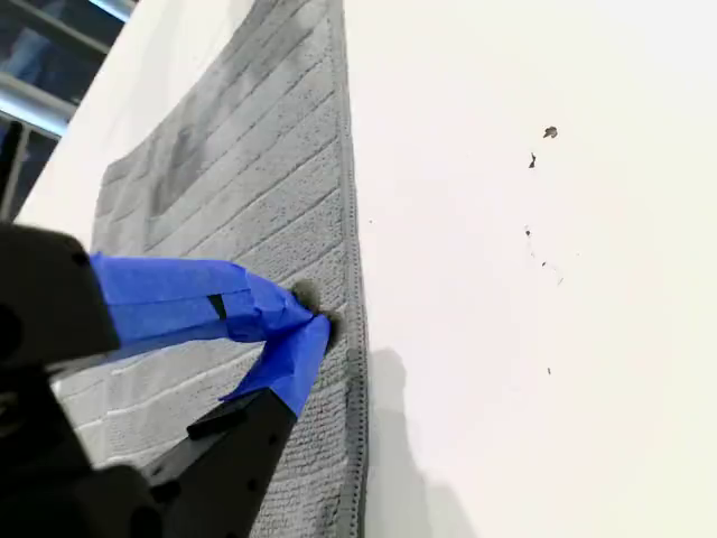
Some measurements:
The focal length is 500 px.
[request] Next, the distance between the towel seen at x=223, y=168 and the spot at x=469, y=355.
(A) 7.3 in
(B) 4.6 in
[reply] A
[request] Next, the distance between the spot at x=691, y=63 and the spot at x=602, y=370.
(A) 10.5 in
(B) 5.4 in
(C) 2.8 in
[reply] C
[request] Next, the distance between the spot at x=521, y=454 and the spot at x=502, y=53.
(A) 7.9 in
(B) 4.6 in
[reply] B
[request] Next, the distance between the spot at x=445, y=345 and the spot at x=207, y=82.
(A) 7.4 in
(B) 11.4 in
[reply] B
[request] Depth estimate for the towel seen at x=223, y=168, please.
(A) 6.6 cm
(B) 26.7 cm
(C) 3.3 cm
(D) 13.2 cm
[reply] B
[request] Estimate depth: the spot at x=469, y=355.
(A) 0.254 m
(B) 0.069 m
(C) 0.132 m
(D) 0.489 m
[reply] C
